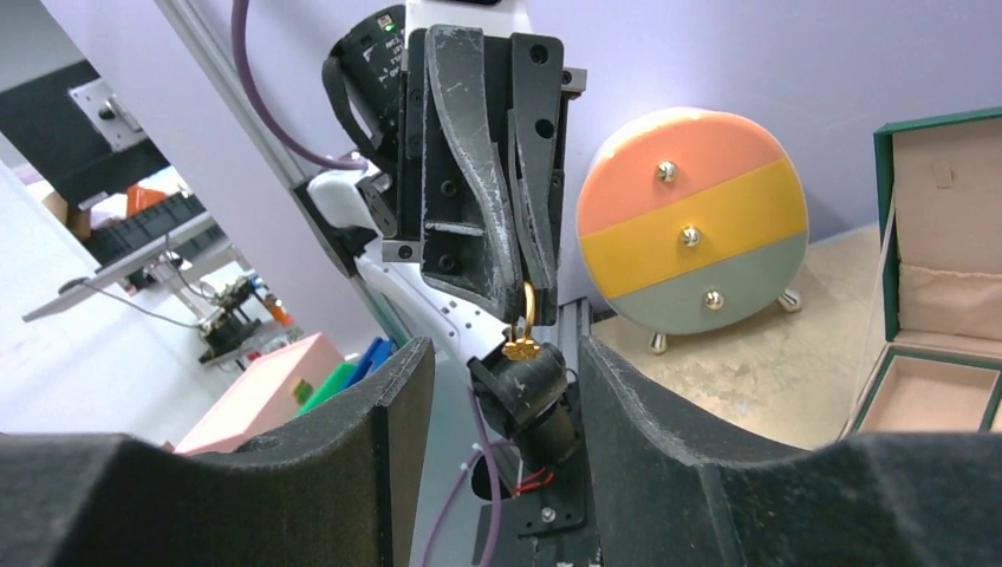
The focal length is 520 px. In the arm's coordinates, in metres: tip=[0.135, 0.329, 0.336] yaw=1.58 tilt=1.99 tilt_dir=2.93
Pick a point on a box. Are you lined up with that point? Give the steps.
Box: pixel (934, 384)
Going straight down, the gripper lands at: (505, 344)
Error right in the picture ≈ 0.222 m
Error up in the picture ≈ 0.190 m (as if seen from straight overhead; perspective puts the point's pixel below the landing spot)
Picture right, in the arm's axes = (cos(yaw), sin(yaw)) = (cos(1.58), sin(1.58)) = (-0.009, 1.000)
Picture up, in the arm's axes = (-sin(yaw), cos(yaw)) = (-1.000, -0.009)
Move = error right × picture right + error up × picture up = 0.222 × (-0.009, 1.000) + 0.190 × (-1.000, -0.009) = (-0.192, 0.220) m
Target = tip + move = (0.135, 0.329) + (-0.192, 0.220) = (-0.057, 0.549) m
Distance to move = √((-0.192)² + 0.220²) = 0.292 m
Lined up (within 0.02 m)? 0.292 ≥ 0.02, so no
